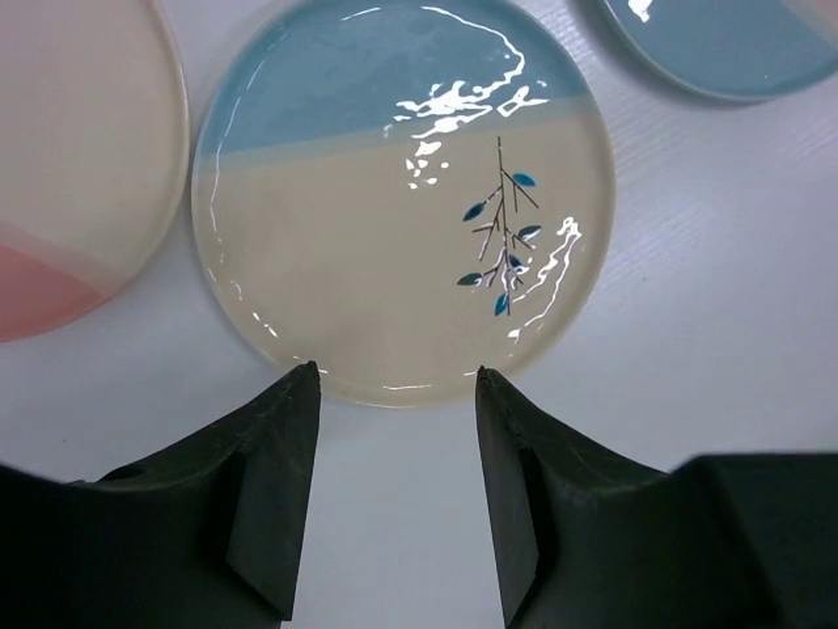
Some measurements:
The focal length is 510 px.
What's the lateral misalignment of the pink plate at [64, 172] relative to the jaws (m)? 0.152 left
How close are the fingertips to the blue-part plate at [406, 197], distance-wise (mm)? 132
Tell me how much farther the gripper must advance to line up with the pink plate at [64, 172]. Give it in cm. 11.3
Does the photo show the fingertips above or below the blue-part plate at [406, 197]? below
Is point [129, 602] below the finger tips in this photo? yes
